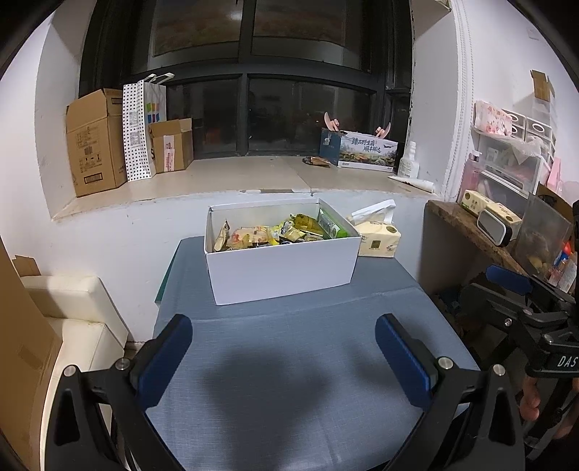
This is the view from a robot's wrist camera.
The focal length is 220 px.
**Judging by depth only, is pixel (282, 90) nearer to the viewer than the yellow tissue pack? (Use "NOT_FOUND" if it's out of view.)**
no

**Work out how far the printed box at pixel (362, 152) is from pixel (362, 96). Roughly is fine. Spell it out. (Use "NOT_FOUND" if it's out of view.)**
seventeen inches

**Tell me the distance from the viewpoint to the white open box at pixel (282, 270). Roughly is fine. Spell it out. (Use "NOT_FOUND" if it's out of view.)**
sixteen inches

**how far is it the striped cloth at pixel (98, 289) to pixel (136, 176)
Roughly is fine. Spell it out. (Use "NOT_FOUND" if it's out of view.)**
NOT_FOUND

